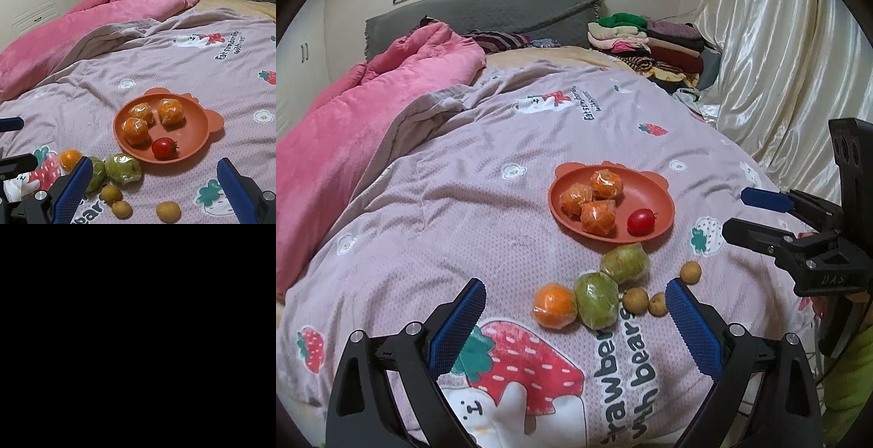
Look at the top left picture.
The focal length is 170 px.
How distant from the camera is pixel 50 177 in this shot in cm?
24.9

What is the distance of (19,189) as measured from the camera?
0.764ft

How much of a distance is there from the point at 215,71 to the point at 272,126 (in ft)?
0.59

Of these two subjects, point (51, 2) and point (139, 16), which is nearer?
point (139, 16)

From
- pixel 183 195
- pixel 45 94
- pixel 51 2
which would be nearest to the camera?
pixel 183 195

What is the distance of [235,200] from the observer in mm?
75

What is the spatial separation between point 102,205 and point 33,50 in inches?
19.87

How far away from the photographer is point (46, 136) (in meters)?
0.31

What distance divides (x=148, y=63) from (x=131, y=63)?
1.65 inches

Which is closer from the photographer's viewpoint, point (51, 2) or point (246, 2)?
point (246, 2)

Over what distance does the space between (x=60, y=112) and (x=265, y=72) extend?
1.522 ft

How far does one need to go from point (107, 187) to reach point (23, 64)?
1.512 ft

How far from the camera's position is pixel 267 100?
9.62 inches

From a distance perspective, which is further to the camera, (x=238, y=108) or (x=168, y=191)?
(x=238, y=108)

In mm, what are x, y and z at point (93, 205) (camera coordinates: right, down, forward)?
(-63, 126, 206)

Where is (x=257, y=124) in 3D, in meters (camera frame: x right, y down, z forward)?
(0.182, 0.019, 0.219)

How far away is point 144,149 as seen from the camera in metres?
0.25

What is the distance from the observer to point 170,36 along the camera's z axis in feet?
1.67

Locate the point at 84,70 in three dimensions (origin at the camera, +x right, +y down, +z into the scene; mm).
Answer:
(-148, -112, 448)

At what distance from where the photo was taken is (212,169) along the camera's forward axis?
0.638 feet

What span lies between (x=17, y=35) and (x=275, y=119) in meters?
2.57

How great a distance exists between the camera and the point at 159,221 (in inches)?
6.82

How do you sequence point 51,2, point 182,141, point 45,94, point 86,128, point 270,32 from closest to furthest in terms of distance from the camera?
point 182,141, point 86,128, point 45,94, point 270,32, point 51,2
